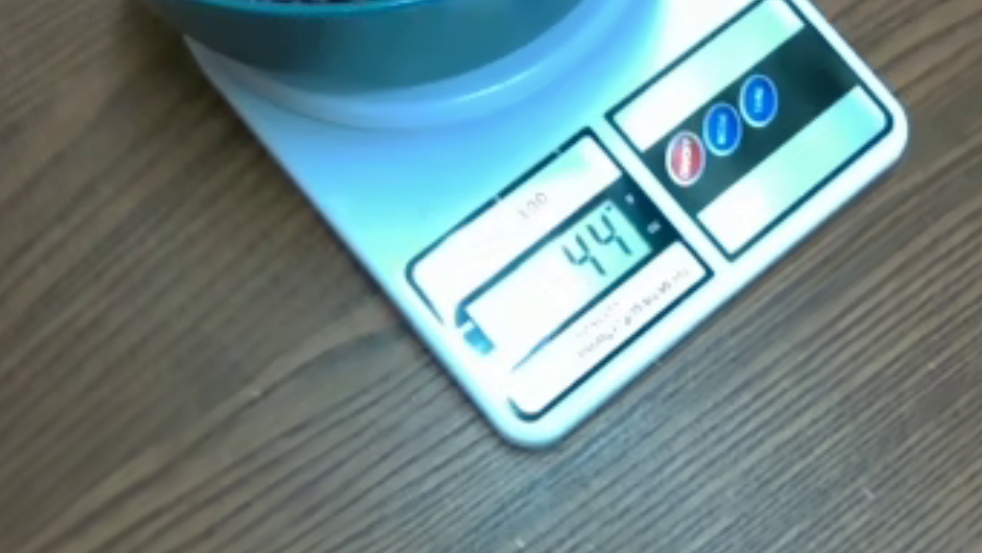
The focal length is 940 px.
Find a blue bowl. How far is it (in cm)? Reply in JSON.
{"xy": [393, 41], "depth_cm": 20.5}
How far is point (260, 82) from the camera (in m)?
0.259
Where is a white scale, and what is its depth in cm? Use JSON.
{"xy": [565, 194], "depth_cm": 26.2}
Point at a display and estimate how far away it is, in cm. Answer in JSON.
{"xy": [586, 257], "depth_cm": 25.9}
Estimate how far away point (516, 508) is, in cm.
26.0
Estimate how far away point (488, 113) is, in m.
0.263
